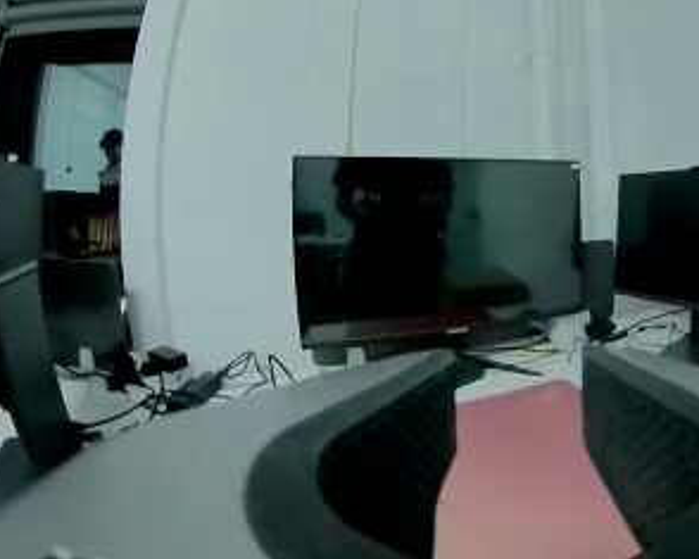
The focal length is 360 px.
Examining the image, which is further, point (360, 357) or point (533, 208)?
point (360, 357)

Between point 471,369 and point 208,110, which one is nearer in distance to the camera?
point 471,369

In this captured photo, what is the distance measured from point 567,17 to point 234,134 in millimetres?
1043

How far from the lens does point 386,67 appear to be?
84.2 cm

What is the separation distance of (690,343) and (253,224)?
3.521 ft

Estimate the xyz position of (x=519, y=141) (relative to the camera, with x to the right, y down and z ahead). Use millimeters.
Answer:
(460, -385, 880)

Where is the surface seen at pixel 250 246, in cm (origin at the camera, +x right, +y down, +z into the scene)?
(-23.7, -7.4, 92.7)

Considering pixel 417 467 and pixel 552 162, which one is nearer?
pixel 417 467

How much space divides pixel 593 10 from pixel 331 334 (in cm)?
118.1

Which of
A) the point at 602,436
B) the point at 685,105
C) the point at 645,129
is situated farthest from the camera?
the point at 645,129

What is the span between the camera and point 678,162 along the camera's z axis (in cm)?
71.3

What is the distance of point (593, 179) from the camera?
2.758 ft

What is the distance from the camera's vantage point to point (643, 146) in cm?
83.4

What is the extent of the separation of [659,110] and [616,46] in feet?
0.921

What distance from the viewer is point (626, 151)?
84.1 cm

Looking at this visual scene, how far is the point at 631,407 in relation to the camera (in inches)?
3.12

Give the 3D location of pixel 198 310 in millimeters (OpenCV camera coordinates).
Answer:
(-368, 82, 954)

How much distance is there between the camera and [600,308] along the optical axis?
0.817 m

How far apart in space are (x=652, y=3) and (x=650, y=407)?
54.26 inches

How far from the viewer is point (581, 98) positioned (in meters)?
0.826

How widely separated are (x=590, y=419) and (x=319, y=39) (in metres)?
0.986

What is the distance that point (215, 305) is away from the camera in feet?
3.125

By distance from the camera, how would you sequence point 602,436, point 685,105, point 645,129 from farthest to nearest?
point 645,129
point 685,105
point 602,436
